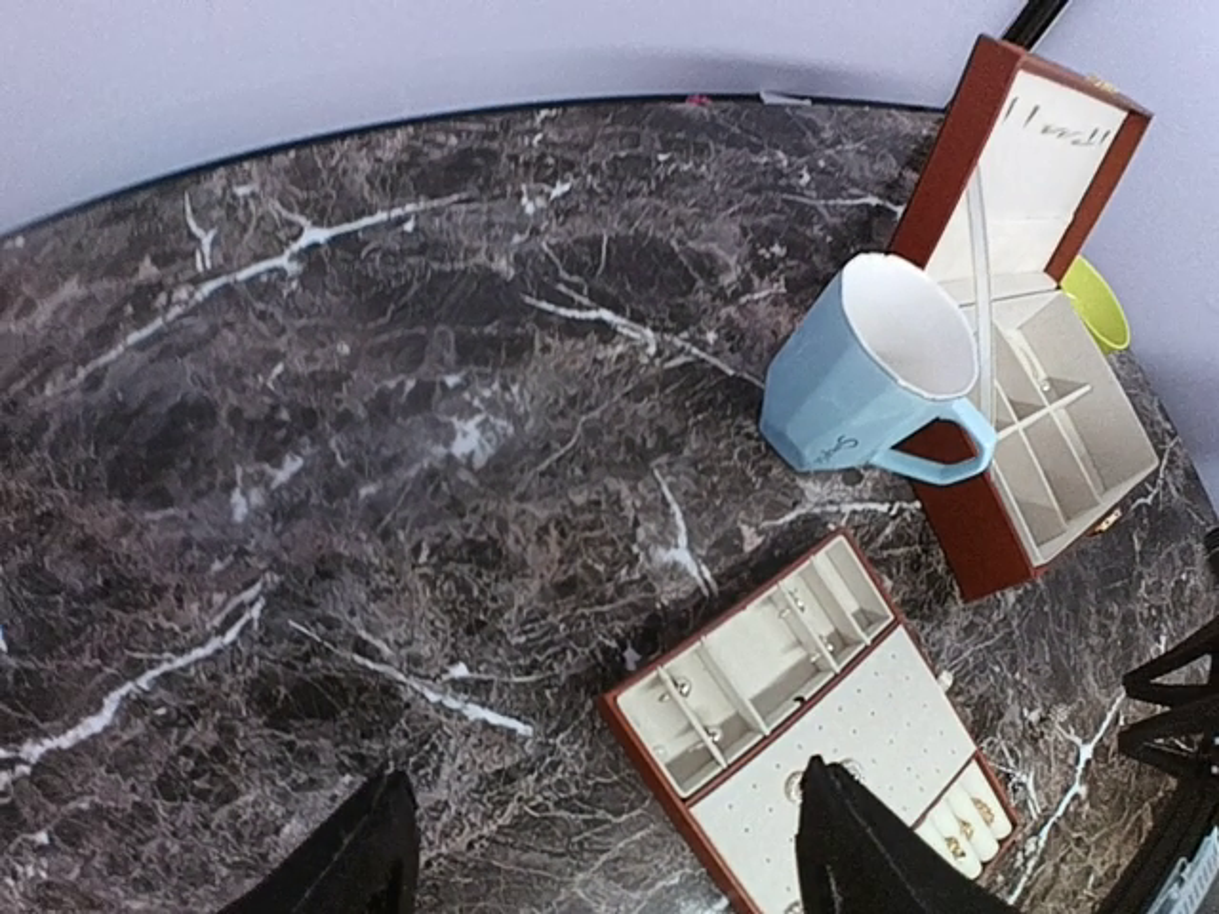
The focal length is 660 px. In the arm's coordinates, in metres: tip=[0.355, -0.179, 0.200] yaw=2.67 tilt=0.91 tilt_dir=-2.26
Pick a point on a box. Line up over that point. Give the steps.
Box: at (1048, 138)
Where the gripper would land: (488, 778)
Error right in the picture ≈ 0.297 m
Error up in the picture ≈ 0.323 m
Picture right, in the arm's axes = (cos(yaw), sin(yaw)) = (cos(2.67), sin(2.67)) = (-0.891, 0.454)
Picture up, in the arm's axes = (-sin(yaw), cos(yaw)) = (-0.454, -0.891)
Move = error right * picture right + error up * picture up = 0.297 * (-0.891, 0.454) + 0.323 * (-0.454, -0.891) = (-0.411, -0.153) m
Goal = tip + move = (0.355, -0.179) + (-0.411, -0.153) = (-0.056, -0.332) m
Distance to move = sqrt((-0.411)^2 + (-0.153)^2) = 0.439 m
Already lined up (within 0.02 m)? 0.439 >= 0.02, so no
